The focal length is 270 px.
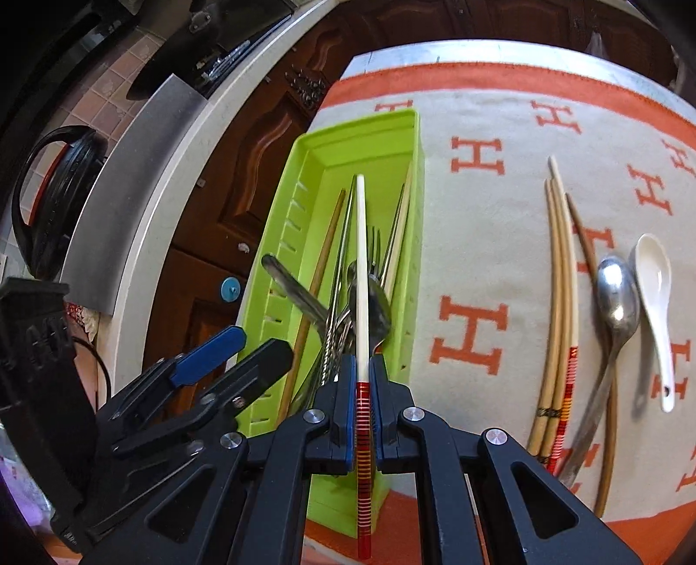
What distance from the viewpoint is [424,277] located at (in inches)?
7.14

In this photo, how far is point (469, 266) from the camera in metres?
0.170

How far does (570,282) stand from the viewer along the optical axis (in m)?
0.132

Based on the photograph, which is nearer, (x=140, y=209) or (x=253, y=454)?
(x=253, y=454)

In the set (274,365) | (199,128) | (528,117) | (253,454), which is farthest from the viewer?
(199,128)

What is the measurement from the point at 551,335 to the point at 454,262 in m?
0.083

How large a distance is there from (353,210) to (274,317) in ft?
0.366

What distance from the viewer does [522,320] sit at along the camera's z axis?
0.481 feet

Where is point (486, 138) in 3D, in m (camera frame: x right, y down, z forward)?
(0.112, -0.141, 0.185)

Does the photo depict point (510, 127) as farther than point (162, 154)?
No

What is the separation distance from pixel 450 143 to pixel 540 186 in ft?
0.291

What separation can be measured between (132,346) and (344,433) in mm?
292

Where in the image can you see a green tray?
[290, 245]

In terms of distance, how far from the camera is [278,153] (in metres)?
0.411

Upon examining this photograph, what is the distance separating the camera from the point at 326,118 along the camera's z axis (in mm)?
280

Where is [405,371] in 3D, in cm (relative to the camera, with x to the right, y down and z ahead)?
(2.7, 4.5, 15.7)

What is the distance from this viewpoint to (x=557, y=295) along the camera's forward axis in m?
0.136

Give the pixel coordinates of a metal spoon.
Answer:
(615, 299)

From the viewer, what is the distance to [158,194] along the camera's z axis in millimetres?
234

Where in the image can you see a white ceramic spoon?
[655, 286]
